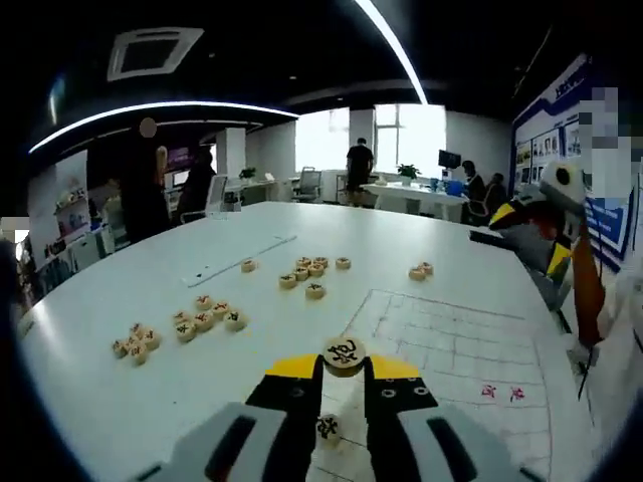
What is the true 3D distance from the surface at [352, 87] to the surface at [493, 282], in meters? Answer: That's roughly 4.657 meters.
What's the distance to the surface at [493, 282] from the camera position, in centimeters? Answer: 31.1 centimeters from the camera.
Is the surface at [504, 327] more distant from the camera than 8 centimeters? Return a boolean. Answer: True
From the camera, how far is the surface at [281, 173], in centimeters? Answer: The camera is 550.9 centimeters from the surface at [281, 173].
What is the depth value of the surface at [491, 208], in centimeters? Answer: About 268.2 centimeters.
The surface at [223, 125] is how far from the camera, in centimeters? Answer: The camera is 452.3 centimeters from the surface at [223, 125].
